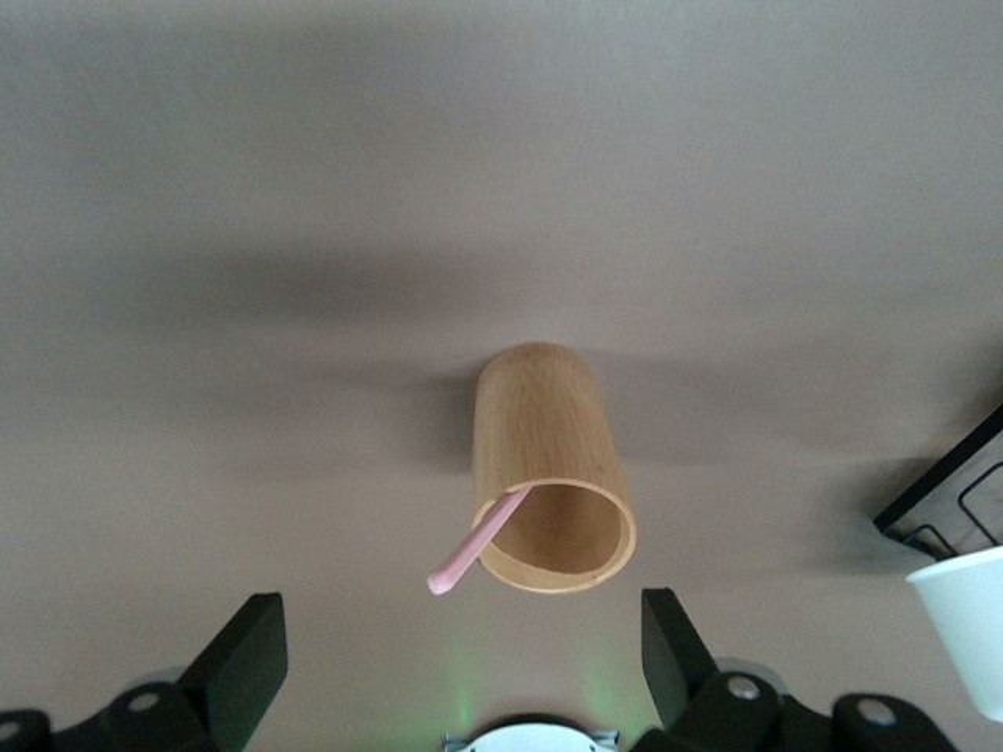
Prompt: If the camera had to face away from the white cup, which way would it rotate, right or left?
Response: left

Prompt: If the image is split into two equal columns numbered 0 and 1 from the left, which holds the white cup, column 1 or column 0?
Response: column 1

